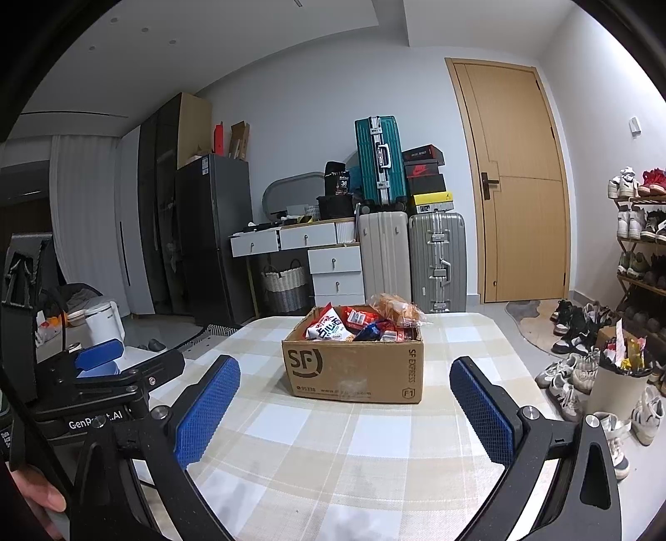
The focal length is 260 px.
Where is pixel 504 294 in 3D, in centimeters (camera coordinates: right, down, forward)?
(175.5, 5.6, 242.4)

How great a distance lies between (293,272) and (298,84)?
7.417 feet

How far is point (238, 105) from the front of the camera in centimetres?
240.6

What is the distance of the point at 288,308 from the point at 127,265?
2.503 metres

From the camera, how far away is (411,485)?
0.217 metres

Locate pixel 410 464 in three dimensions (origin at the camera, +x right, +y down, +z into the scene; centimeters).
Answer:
(7.9, 21.1, 24.8)

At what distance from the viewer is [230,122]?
247.7 cm

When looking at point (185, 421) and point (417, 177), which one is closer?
point (185, 421)

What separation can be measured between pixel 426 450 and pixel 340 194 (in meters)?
2.086

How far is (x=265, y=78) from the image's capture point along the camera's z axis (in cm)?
227.4

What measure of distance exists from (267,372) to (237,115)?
10.714 ft

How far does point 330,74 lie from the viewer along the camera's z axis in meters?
2.177

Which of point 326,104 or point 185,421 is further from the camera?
point 326,104

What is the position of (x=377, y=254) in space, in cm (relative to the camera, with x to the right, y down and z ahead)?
(26.5, -27.6, 205.8)

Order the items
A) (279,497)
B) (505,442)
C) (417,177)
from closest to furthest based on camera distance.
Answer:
1. (505,442)
2. (279,497)
3. (417,177)

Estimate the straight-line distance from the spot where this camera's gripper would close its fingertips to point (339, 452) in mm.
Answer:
232

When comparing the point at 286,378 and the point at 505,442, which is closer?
the point at 505,442

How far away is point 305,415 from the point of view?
362 millimetres

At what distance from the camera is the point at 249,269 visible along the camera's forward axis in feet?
7.624

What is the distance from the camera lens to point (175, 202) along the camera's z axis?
7.209 ft

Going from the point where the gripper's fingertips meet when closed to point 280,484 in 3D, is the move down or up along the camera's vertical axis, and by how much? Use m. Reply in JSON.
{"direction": "down", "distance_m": 0.194}

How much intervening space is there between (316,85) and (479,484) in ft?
10.861

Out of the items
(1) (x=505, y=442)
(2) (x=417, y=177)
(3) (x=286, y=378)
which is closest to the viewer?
(1) (x=505, y=442)

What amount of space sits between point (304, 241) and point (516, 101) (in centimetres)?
304.7

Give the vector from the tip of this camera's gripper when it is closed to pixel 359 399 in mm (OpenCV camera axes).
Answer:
(22, 140, 253)

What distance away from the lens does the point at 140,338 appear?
79.62 inches

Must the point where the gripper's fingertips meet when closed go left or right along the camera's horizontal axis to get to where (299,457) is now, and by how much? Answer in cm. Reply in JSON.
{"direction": "left", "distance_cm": 6.1}
